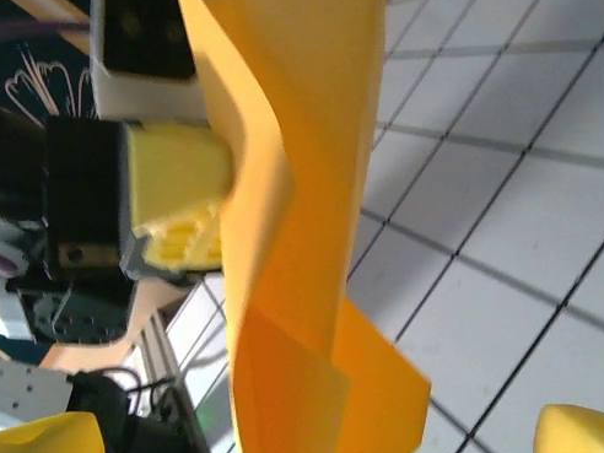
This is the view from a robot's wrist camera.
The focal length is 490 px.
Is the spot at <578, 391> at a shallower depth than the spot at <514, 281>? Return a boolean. true
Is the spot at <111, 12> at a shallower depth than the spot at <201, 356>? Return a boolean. true
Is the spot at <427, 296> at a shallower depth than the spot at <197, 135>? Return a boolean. false
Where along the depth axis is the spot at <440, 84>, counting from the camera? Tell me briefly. I'd say 20.6 inches.
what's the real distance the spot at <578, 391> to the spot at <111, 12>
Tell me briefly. That's roughly 11.9 inches.
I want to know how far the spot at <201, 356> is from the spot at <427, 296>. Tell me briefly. Around 13.4 inches, point to point.
